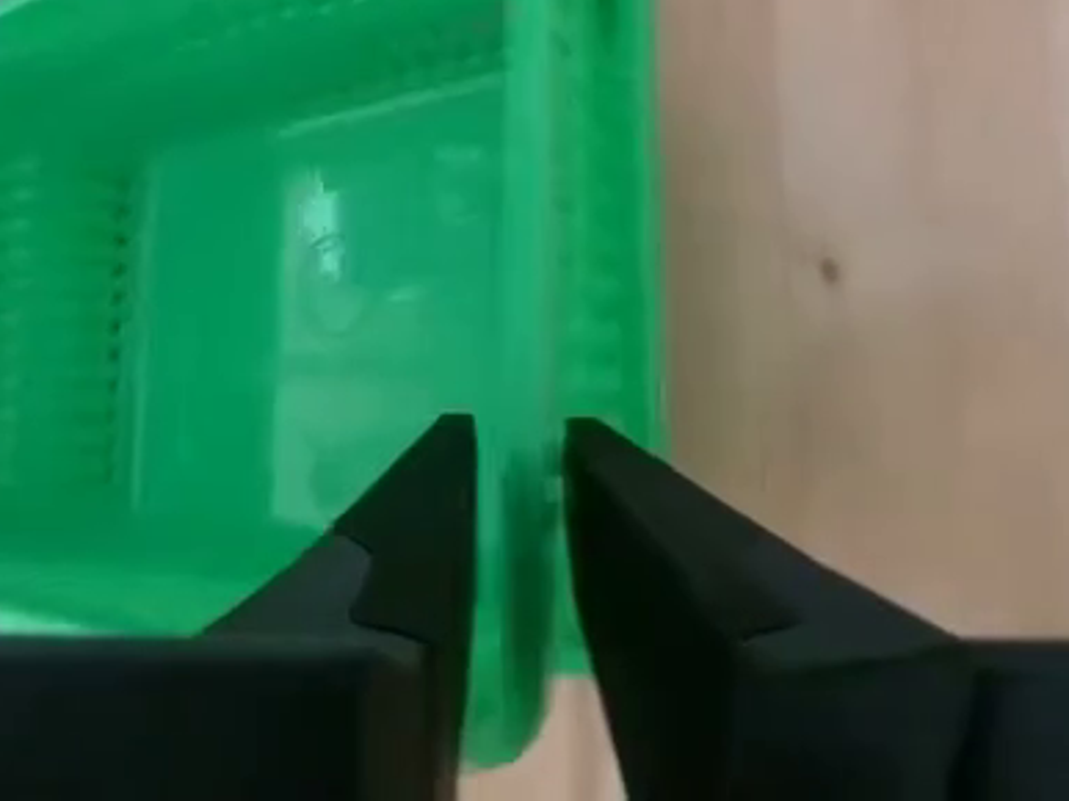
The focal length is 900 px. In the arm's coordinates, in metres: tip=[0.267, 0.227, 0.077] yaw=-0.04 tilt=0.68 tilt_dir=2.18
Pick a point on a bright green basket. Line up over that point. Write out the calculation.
Bright green basket: pixel (272, 203)
Spot straight below the gripper: (523, 468)
Error right in the image ≈ -0.089 m
Error up in the image ≈ 0.065 m
Image right, in the arm's axes = (cos(yaw), sin(yaw)) = (cos(-0.04), sin(-0.04)) = (0.999, -0.040)
Image up, in the arm's axes = (-sin(yaw), cos(yaw)) = (0.040, 0.999)
Move = error right × image right + error up × image up = -0.089 × (0.999, -0.040) + 0.065 × (0.040, 0.999) = (-0.086, 0.068) m
Target = tip + move = (0.267, 0.227) + (-0.086, 0.068) = (0.181, 0.295) m
Distance to move = √((-0.086)² + 0.068²) = 0.110 m
Lined up before moving (within 0.02 m)? 0.110 ≥ 0.02, so no
